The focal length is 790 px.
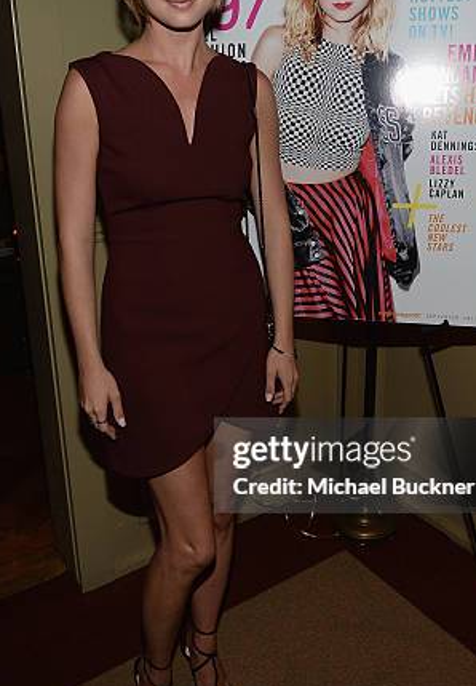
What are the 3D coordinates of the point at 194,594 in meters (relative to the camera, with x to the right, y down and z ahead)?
(-0.11, 0.63, 2.03)

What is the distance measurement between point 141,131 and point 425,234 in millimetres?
860

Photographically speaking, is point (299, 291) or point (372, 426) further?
point (372, 426)

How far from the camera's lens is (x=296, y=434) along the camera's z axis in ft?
9.82

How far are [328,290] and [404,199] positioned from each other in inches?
13.0

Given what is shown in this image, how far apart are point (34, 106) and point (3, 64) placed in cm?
16

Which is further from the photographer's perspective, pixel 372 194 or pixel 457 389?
pixel 457 389

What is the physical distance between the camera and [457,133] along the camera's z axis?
1.97 meters

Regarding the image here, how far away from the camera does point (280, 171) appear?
6.18 ft

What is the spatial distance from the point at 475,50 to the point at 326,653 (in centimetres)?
168

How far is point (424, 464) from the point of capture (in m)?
2.84

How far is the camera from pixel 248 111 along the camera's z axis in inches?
69.4

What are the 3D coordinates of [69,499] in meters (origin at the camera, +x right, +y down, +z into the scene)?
(-0.52, 0.48, 2.48)

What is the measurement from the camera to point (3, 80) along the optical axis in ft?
6.99

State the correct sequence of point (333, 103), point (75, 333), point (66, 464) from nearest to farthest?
point (75, 333) → point (333, 103) → point (66, 464)

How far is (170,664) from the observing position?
6.48 feet

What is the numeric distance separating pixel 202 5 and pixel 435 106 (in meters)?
0.69

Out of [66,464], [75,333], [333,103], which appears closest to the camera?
[75,333]

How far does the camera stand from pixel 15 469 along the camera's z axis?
335 centimetres

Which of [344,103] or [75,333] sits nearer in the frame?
[75,333]

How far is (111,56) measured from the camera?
161 cm

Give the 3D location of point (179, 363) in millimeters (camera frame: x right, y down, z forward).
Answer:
(-126, 44, 1727)

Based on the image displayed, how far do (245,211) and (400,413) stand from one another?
3.60 ft
